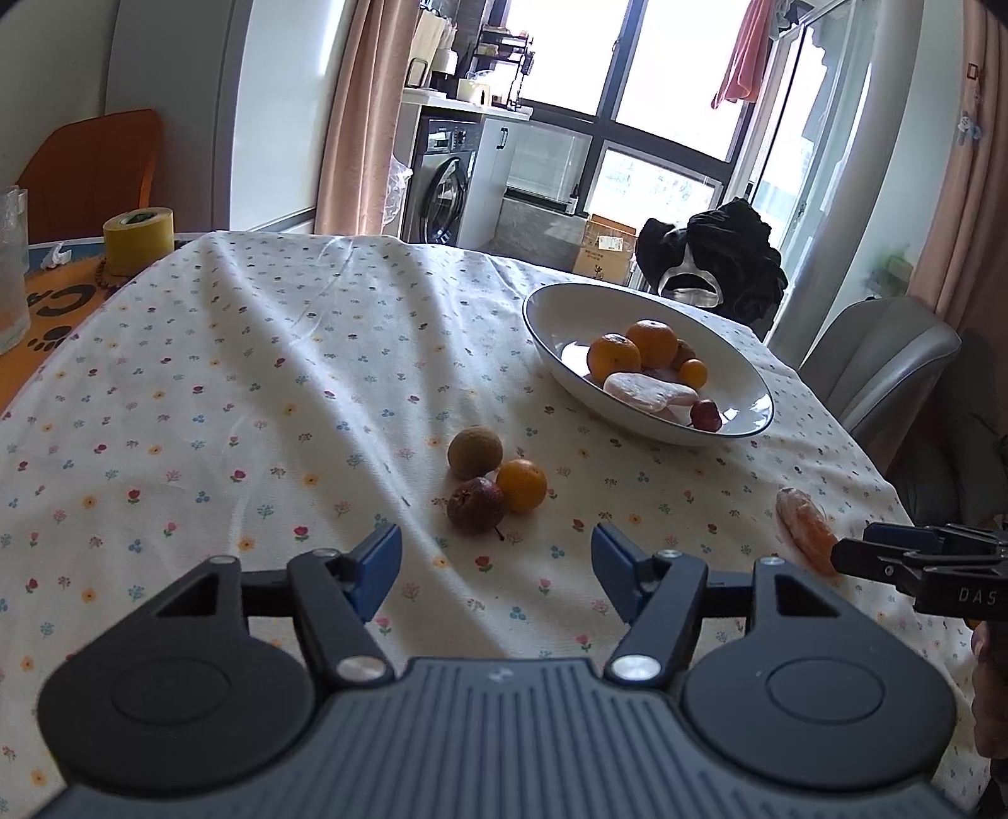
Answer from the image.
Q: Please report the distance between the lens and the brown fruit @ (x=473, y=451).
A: 233mm
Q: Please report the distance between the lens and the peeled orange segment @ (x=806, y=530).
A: 247mm
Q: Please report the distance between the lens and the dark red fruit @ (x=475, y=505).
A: 206mm
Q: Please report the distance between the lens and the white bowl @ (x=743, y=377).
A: 358mm
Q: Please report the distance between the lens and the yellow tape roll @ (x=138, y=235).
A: 326mm
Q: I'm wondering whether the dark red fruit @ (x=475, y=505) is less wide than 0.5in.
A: no
